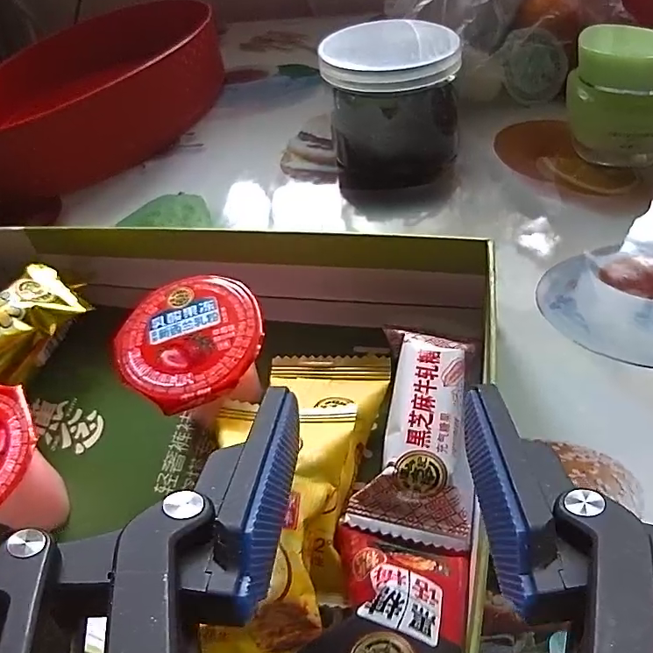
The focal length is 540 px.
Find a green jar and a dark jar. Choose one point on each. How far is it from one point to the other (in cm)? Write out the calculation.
Green jar: pixel (620, 105), depth ≈ 23.5 cm
Dark jar: pixel (390, 74), depth ≈ 22.7 cm
Difference across the image ≈ 11.2 cm
Depth difference = 23.5 - 22.7 = 0.8 cm
Straight-line distance = sqrt(difference across the image^2 + depth difference^2) = sqrt(11.2^2 + 0.8^2) = 11.2 cm
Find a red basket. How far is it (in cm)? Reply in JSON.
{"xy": [88, 101], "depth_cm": 26.1}
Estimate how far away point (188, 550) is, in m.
0.071
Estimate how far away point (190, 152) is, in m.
0.306
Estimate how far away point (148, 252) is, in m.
0.202
